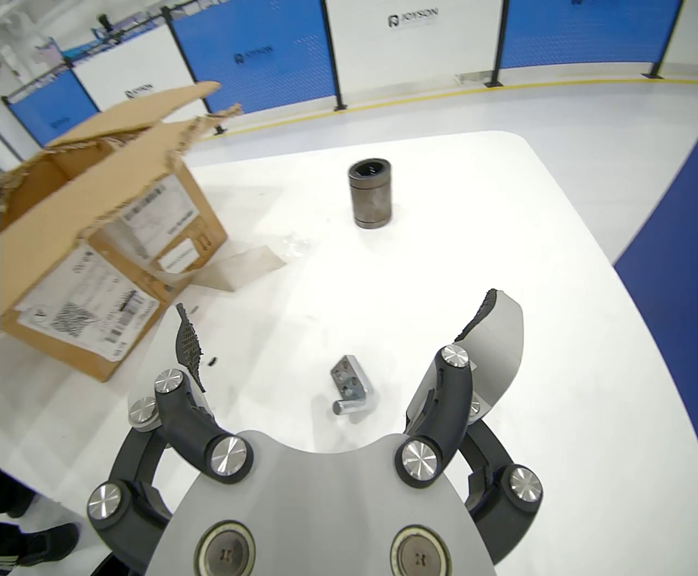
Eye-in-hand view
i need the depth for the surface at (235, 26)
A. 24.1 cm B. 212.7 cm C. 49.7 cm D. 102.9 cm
B. 212.7 cm
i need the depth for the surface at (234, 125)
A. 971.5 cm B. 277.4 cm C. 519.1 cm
B. 277.4 cm
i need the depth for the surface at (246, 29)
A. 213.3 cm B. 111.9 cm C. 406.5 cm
A. 213.3 cm
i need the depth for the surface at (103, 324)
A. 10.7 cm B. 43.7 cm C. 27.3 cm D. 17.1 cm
C. 27.3 cm
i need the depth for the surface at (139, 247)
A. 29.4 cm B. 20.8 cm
A. 29.4 cm
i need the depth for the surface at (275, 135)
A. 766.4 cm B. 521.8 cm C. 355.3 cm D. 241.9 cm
D. 241.9 cm
